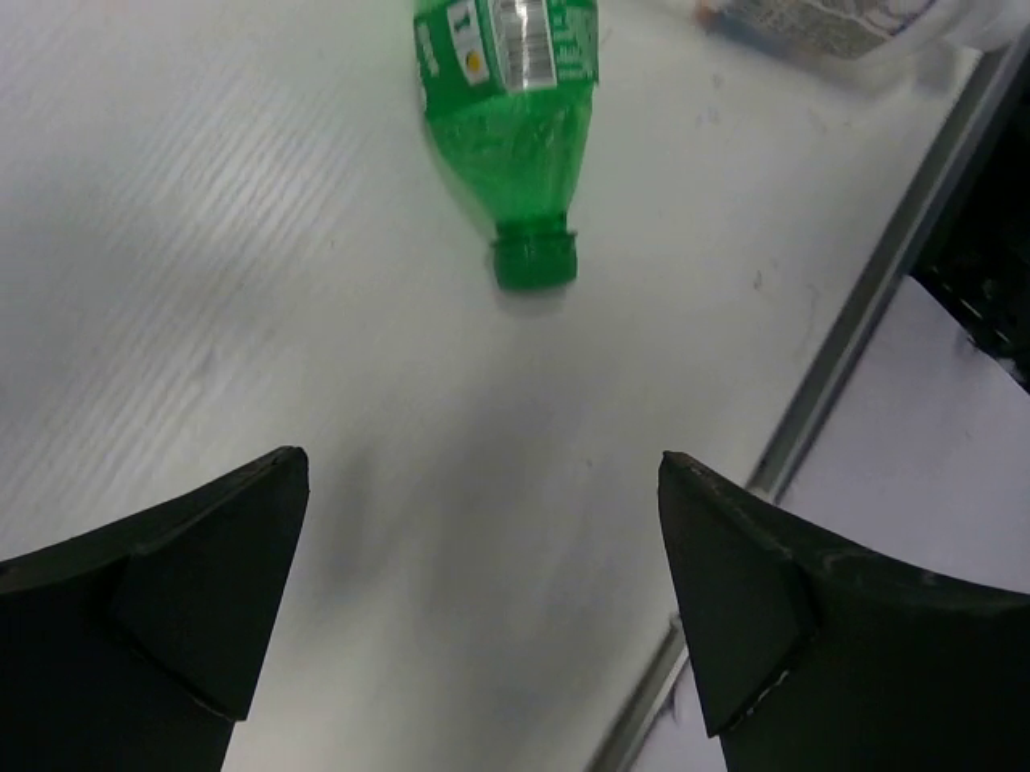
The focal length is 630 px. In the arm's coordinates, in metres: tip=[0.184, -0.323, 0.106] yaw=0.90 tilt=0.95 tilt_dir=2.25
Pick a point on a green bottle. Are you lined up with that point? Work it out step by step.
Green bottle: at (506, 65)
Going straight down, the gripper lands at: (418, 443)
Error right in the picture ≈ 0.015 m
Error up in the picture ≈ 0.114 m
Picture right, in the arm's axes = (cos(yaw), sin(yaw)) = (cos(0.90), sin(0.90)) = (0.622, 0.783)
Picture up, in the arm's axes = (-sin(yaw), cos(yaw)) = (-0.783, 0.622)
Move = error right · picture right + error up · picture up = 0.015 · (0.622, 0.783) + 0.114 · (-0.783, 0.622) = (-0.080, 0.083) m
New position = tip + move = (0.184, -0.323) + (-0.080, 0.083) = (0.104, -0.240) m
Distance to move = √((-0.080)² + 0.083²) = 0.115 m
Lined up (within 0.02 m)? 0.115 ≥ 0.02, so no
